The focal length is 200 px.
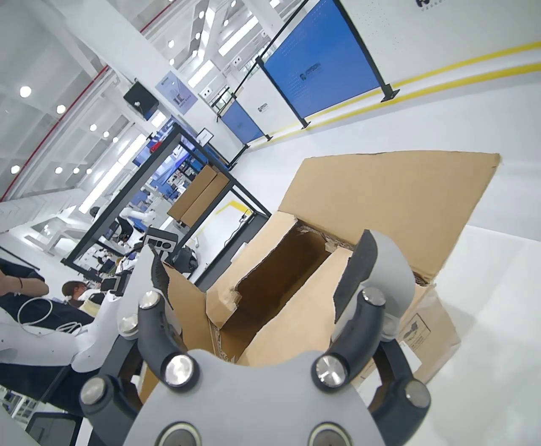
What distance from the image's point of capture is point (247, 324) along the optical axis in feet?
1.374

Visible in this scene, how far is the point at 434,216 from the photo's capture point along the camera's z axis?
175 millimetres

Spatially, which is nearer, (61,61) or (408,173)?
(408,173)

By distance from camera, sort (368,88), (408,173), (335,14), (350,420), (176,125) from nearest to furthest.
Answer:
(350,420) < (408,173) < (176,125) < (335,14) < (368,88)

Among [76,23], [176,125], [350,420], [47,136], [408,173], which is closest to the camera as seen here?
[350,420]

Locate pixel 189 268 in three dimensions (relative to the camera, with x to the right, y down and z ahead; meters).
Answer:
(-0.835, 0.518, 2.152)

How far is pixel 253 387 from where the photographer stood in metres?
0.054

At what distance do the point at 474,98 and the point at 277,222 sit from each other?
1721mm

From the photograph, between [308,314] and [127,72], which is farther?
[127,72]

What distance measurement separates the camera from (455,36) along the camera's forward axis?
1268 millimetres

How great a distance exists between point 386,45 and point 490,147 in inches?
51.28

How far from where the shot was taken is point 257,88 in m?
3.121

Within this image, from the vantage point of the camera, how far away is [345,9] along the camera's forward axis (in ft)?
5.069

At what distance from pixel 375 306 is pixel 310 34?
2.694m

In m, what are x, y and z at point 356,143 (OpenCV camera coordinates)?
(0.808, -0.700, 1.855)

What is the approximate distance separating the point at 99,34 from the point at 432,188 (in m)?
5.198

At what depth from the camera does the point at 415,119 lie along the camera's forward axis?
1.487 m

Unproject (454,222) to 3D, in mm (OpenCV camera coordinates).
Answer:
(150, 2, 160)

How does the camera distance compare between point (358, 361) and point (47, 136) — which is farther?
point (47, 136)

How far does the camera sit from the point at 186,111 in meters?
3.872

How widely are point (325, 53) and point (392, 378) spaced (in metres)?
2.703

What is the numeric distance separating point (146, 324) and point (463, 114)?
6.002 ft

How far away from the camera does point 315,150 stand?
2349 millimetres
